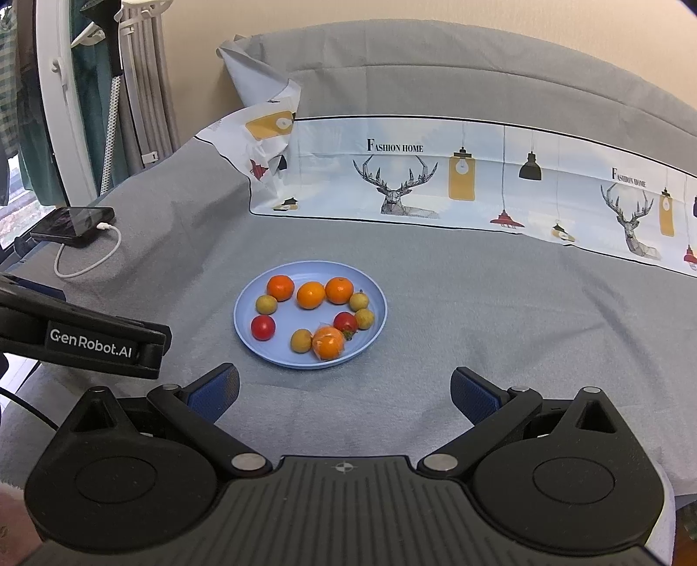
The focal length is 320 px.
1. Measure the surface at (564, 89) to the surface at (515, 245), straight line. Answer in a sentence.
Going straight from the surface at (564, 89) to the surface at (515, 245) covers 16.5 in.
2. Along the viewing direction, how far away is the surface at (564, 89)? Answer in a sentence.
From the viewpoint of this photo, the surface at (564, 89) is 20.2 in away.
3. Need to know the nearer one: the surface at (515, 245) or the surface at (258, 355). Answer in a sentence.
For the surface at (515, 245) versus the surface at (258, 355), closer to the camera is the surface at (258, 355).
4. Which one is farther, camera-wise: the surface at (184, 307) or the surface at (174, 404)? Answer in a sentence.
Of the surface at (184, 307) and the surface at (174, 404), the more remote from the camera is the surface at (184, 307).
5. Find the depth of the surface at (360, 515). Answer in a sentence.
The range from the camera to the surface at (360, 515) is 1.7 in.
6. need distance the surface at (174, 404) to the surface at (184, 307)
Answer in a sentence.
A string stretched from the surface at (174, 404) to the surface at (184, 307) would measure 16.4 in.
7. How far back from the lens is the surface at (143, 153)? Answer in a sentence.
From the viewpoint of this photo, the surface at (143, 153) is 29.6 in away.
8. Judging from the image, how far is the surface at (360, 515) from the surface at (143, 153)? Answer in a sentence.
The segment joining the surface at (360, 515) and the surface at (143, 153) has a length of 40.2 in.
